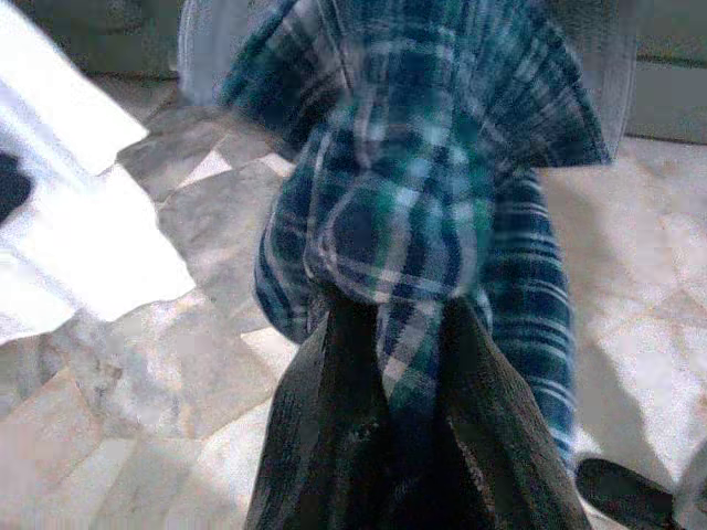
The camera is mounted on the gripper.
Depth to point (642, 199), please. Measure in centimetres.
82.4 cm
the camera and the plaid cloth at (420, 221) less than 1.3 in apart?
nope
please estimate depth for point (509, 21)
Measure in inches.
3.6 in
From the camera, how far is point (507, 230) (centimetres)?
14.1 cm
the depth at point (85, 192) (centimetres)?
70.0 cm
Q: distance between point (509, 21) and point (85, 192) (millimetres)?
763 mm
